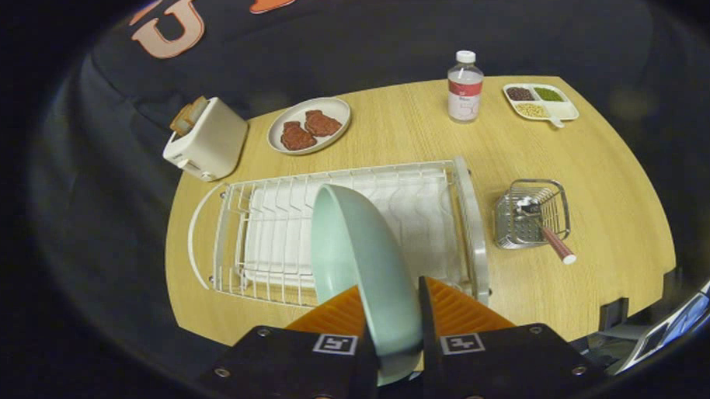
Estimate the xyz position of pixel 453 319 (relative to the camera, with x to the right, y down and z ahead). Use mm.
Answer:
(39, 58, 89)

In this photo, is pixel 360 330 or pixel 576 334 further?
pixel 576 334

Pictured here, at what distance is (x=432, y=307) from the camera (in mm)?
102

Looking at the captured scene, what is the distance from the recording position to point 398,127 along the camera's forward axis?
1.584ft

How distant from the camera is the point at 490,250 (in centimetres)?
33.4

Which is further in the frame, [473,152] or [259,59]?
[259,59]

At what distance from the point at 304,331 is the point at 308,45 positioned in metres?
0.658

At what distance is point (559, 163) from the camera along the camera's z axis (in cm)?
33.8

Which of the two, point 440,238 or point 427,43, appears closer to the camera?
point 440,238

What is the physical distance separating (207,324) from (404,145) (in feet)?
1.892

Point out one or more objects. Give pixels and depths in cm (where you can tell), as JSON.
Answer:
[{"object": "plate", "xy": [363, 269], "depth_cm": 10.1}, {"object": "dish rack", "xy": [464, 216]}]

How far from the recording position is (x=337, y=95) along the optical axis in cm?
59.5

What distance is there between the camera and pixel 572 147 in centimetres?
33.7

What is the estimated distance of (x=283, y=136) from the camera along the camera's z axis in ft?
1.779

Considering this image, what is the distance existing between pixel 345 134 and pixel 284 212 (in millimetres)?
219

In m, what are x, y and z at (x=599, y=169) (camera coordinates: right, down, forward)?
(0.439, -0.061, 0.301)

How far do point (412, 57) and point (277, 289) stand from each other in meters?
0.652

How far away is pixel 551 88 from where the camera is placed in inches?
15.09
